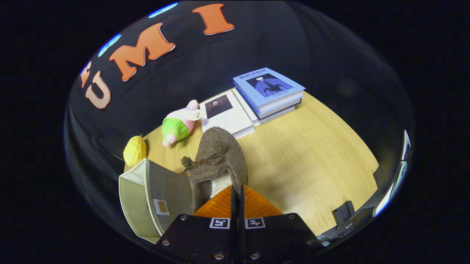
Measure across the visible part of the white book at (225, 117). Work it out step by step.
True size ≈ 16.2 cm
Edges: (201, 128), (244, 109)
Size in pixels = √((244 − 201)² + (128 − 109)²) = 47 px
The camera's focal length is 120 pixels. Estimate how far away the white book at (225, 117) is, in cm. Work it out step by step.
Distance from the camera = focal length × true size / size in pixels = 120 × 16.2 / 47 = 41.4 cm
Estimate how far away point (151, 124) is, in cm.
66.6
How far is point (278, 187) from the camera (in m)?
0.249
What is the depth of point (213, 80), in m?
0.588
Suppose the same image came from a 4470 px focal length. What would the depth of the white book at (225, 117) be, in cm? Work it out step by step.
Distance from the camera = focal length × true size / size in pixels = 4470 × 16.2 / 47 = 1540.7 cm
